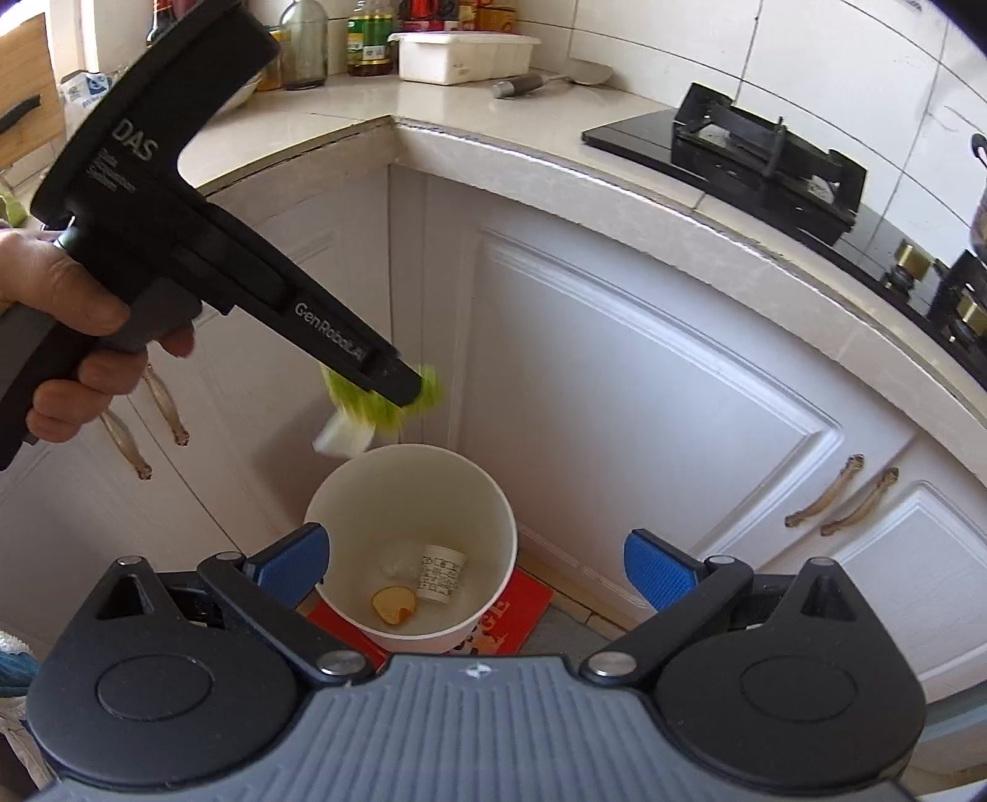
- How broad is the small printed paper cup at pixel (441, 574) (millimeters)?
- 60 mm
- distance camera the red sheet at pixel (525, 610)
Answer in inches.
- 28.7 in
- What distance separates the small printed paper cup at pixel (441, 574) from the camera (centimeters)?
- 67.7 cm
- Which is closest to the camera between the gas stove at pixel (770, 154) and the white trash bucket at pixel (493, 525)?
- The gas stove
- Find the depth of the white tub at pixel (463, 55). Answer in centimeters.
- 46.2 cm
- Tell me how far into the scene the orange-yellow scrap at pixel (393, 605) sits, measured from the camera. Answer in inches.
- 25.5 in
